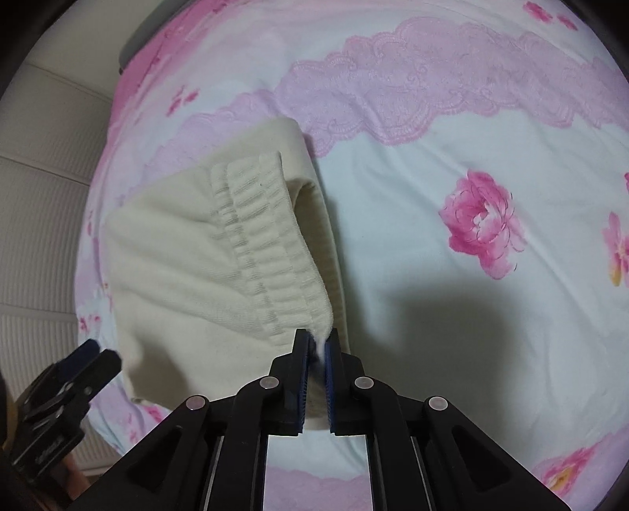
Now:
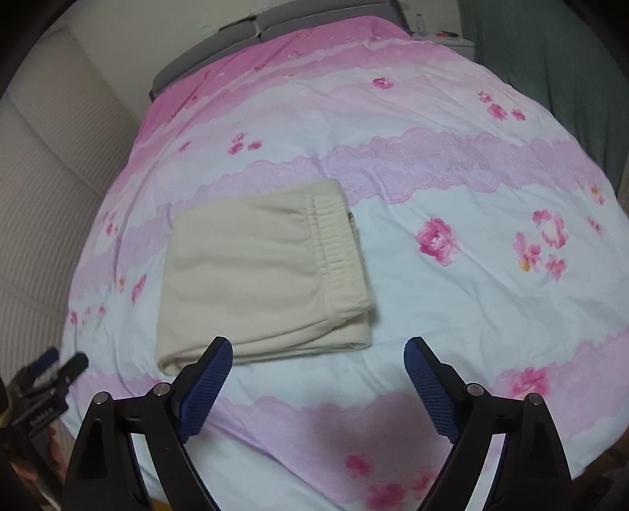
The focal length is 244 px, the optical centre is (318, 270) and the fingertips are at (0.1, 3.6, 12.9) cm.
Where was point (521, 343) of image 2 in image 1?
[581, 420]
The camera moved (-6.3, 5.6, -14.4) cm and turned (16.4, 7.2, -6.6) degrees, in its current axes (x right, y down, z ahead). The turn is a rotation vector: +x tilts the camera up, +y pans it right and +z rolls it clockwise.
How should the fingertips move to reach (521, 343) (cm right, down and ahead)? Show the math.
Match in image 1: (581, 420)
Lens distortion: too large to triangulate
Depth ≈ 19.4 cm
Right of the camera ≈ 23.0 cm
Down from the camera ≈ 8.2 cm
Offset = (right, down, depth) − fingertips = (23.0, 8.2, 19.4) − (0.1, 3.6, 12.9) = (22.9, 4.6, 6.5) cm
If I closed now, would that point be between the fingertips? no
